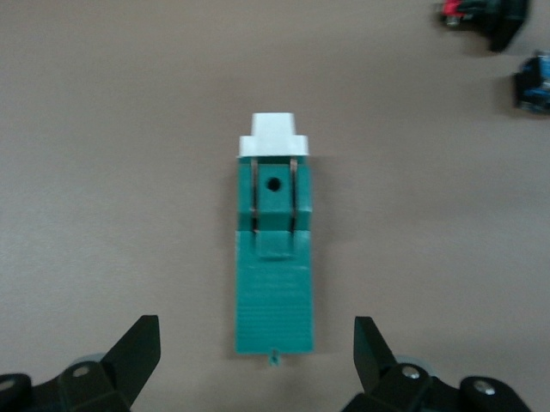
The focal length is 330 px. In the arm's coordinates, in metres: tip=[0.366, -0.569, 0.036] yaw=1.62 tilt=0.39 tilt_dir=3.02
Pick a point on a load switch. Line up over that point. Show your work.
Load switch: at (272, 258)
Going straight down, the gripper lands at: (256, 333)
Error right in the image ≈ 0.010 m
Error up in the image ≈ 0.040 m
Image right, in the arm's axes = (cos(yaw), sin(yaw)) = (cos(1.62), sin(1.62)) = (-0.049, 0.999)
Image up, in the arm's axes = (-sin(yaw), cos(yaw)) = (-0.999, -0.049)
Move = error right * image right + error up * image up = 0.010 * (-0.049, 0.999) + 0.040 * (-0.999, -0.049) = (-0.040, 0.008) m
Target = tip + move = (0.366, -0.569) + (-0.040, 0.008) = (0.326, -0.561) m
Length of the move = sqrt((-0.040)^2 + 0.008^2) = 0.041 m
Lined up already (within 0.02 m)? 0.041 >= 0.02, so no
